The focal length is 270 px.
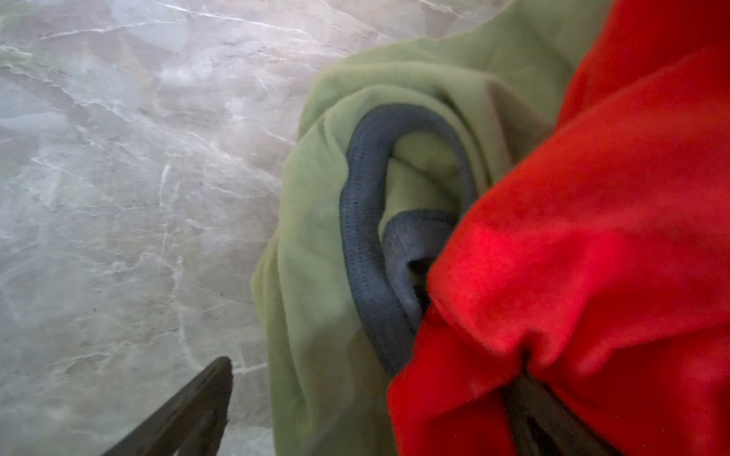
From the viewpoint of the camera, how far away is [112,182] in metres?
0.172

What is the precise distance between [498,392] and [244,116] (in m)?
0.203

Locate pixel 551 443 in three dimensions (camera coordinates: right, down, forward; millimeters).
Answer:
(51, 55, 77)

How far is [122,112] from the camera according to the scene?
18.6cm

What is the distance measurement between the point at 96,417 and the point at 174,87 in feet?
0.621

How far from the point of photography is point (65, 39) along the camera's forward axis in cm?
20.2

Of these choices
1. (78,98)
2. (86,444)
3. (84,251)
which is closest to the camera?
(86,444)

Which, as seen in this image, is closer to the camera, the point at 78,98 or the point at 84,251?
the point at 84,251

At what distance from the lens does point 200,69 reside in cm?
20.0

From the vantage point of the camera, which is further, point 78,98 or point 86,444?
point 78,98

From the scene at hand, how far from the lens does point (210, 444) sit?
0.085m

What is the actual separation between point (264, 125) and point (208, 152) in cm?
4.0

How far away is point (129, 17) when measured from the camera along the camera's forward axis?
0.211 meters

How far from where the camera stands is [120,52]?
0.659ft

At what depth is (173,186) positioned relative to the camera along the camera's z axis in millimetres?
173

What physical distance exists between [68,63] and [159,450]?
0.870 feet

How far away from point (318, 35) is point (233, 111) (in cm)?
9.2

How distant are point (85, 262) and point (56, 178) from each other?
2.33 inches

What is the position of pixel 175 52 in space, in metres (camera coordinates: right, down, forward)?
(-0.143, -0.124, 0.204)

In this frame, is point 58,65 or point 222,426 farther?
point 58,65

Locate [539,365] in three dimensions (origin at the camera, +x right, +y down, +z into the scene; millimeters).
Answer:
(47, 34, 74)

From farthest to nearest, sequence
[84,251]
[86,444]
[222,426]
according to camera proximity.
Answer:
[84,251], [86,444], [222,426]

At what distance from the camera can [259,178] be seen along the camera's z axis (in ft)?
0.584
